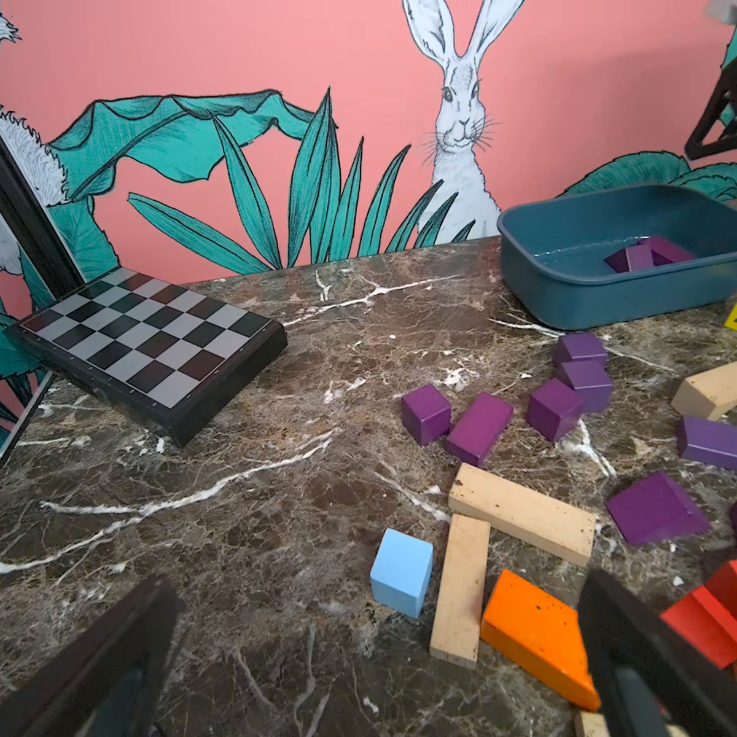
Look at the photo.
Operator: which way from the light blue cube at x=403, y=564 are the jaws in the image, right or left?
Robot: Left.
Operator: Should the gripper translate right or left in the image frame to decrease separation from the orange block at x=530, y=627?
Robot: Right.
